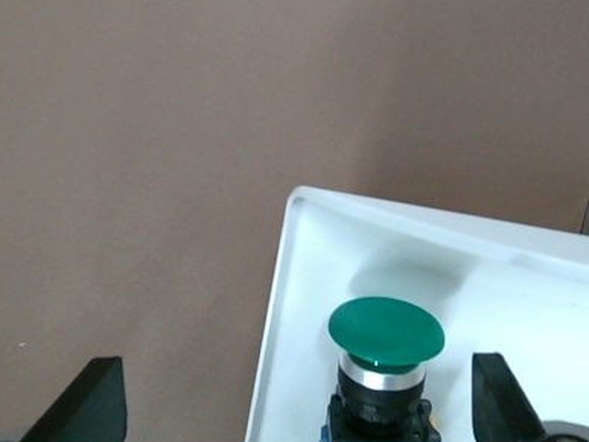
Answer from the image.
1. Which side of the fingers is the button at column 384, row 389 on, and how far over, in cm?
Best guess: 2.6cm to the right.
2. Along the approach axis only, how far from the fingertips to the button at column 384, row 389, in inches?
Approximately 0.7in.
